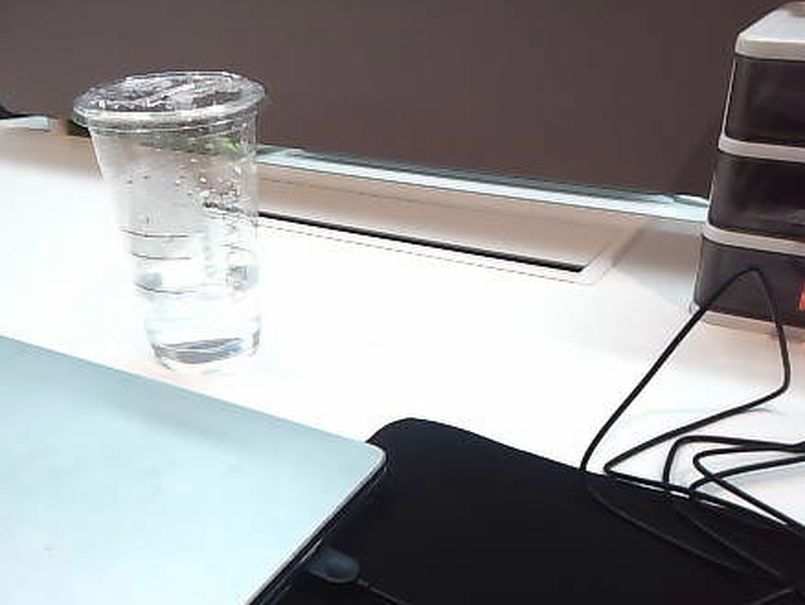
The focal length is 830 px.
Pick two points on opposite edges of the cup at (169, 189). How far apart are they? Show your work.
Actual span: about 15.7 cm
Opposite edges: (169, 72), (169, 366)
Apparent span = 366 - 72 = 294 px
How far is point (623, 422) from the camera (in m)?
0.408
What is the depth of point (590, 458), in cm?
38.2
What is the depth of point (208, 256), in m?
0.433
